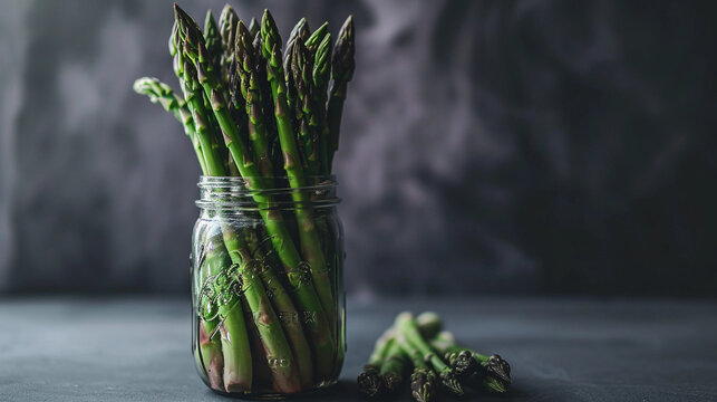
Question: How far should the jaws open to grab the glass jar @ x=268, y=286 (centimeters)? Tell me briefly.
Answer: About 8.5 centimetres across.

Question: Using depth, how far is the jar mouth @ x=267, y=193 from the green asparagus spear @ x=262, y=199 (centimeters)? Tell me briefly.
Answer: It comes to 0.4 centimetres.

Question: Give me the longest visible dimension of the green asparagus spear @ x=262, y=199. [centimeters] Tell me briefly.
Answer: 22.7 centimetres, roughly.

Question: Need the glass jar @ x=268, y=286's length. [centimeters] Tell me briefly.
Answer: That's around 12.4 centimetres.

